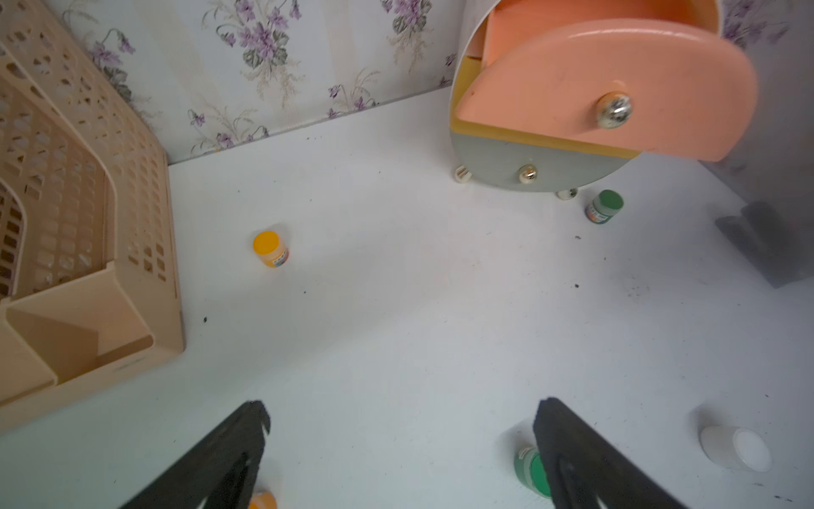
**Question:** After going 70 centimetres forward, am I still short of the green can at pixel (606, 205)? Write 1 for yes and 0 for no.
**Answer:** 0

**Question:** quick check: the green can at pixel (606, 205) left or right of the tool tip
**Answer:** Right

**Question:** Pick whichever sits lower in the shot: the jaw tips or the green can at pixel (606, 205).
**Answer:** The jaw tips

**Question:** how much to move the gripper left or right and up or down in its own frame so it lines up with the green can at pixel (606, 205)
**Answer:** Right 27.6 centimetres, down 3.5 centimetres

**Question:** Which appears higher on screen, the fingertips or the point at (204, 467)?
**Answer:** The fingertips

